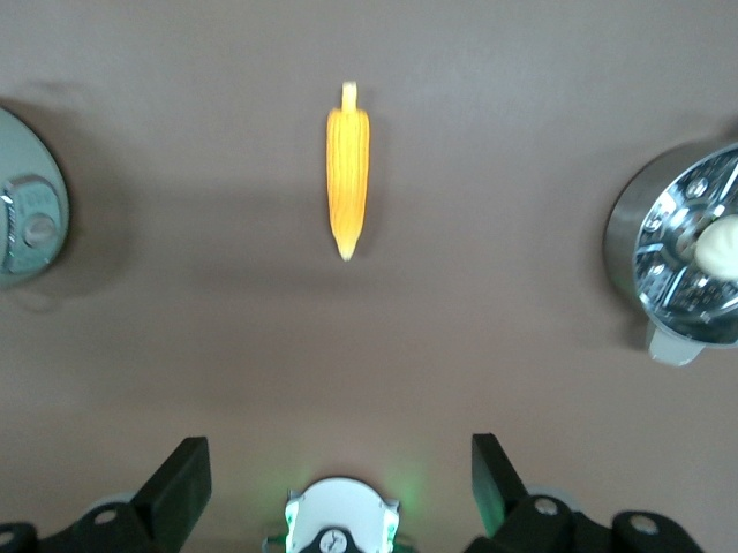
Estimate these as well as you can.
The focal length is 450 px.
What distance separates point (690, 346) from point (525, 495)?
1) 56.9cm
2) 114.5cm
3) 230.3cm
1)
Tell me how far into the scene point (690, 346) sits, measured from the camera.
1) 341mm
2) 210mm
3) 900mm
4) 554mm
4)
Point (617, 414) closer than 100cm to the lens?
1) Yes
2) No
1)
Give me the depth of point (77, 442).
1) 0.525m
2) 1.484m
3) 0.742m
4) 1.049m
3)
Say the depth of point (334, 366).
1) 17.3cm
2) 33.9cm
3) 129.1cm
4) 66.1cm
4)
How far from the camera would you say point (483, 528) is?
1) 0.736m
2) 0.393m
1)
